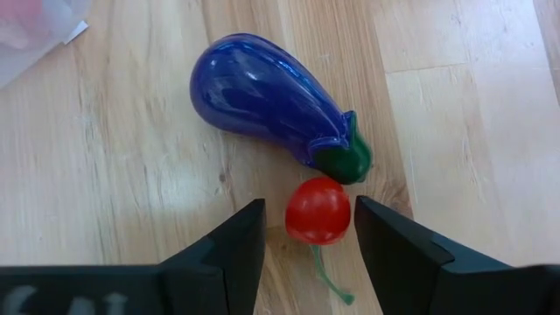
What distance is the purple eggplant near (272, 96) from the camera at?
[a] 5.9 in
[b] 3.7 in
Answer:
b
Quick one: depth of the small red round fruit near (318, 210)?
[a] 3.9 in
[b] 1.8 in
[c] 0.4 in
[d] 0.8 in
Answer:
a
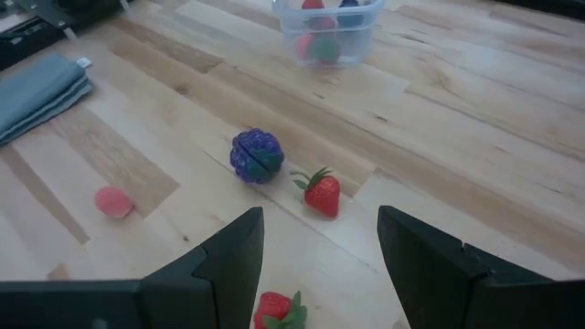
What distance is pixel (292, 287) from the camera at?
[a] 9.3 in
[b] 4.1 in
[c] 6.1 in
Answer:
a
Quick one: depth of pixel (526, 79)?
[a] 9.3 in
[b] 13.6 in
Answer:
b
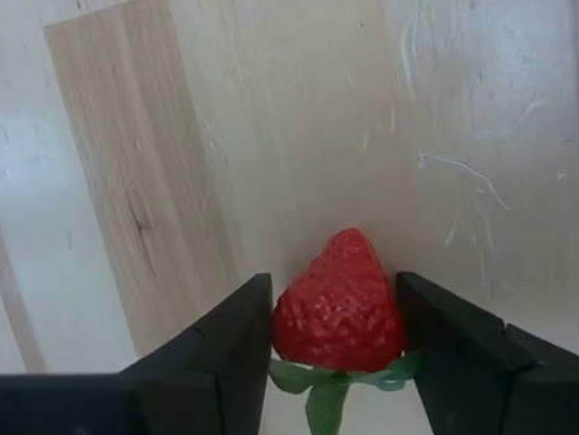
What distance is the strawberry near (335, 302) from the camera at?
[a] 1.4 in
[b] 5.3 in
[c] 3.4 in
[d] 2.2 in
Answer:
c
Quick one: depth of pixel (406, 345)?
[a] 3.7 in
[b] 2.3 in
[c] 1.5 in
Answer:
a
